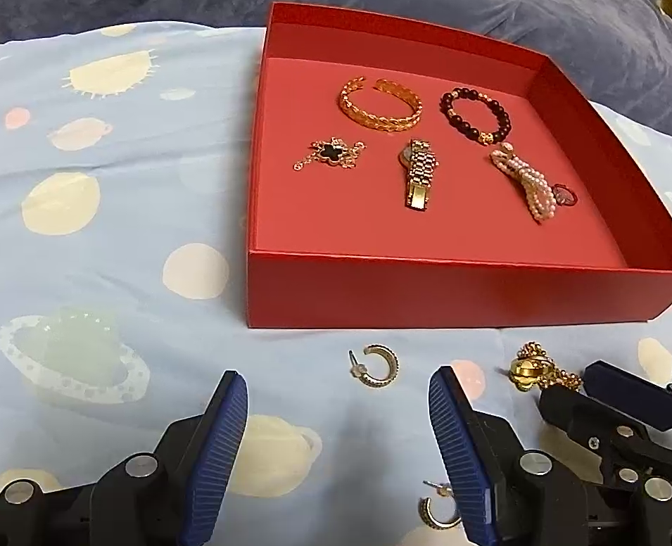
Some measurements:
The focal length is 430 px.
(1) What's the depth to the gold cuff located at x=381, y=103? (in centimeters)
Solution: 29.4 centimeters
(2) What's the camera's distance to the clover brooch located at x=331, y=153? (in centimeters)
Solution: 24.4 centimeters
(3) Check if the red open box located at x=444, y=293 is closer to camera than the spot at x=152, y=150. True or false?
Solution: true
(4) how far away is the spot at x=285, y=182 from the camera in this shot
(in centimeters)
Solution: 22.8 centimeters
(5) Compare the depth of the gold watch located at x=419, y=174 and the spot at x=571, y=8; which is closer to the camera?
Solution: the gold watch located at x=419, y=174
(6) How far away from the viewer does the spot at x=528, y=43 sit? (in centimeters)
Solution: 73.1 centimeters
